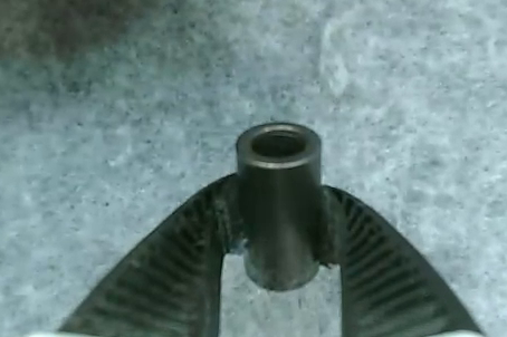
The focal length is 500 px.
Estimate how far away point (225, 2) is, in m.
0.14
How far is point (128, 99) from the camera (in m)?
0.15
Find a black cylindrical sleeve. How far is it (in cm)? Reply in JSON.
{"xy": [279, 199], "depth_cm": 10.8}
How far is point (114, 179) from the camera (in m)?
0.15
